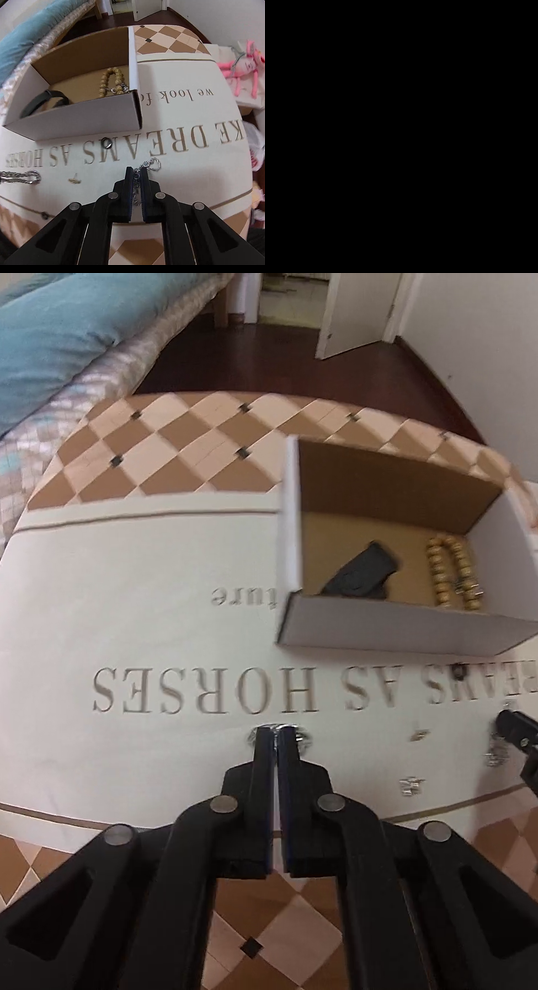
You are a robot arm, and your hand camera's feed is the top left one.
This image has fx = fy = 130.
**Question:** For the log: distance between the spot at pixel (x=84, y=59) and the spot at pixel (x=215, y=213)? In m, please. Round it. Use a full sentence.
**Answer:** A string stretched from the spot at pixel (x=84, y=59) to the spot at pixel (x=215, y=213) would measure 0.28 m.

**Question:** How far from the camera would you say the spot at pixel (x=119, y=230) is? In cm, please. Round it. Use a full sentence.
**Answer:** Along the camera's viewing axis, the spot at pixel (x=119, y=230) is 11 cm out.

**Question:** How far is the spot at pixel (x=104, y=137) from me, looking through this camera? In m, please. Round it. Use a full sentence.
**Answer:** Measured from the camera, the spot at pixel (x=104, y=137) is 0.15 m away.

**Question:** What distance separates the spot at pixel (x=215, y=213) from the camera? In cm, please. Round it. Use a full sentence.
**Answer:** The spot at pixel (x=215, y=213) is at a depth of 10 cm.

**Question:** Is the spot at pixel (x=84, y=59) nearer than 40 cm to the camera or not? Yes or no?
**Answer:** yes

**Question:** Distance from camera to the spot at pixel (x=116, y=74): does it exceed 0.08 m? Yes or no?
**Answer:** yes

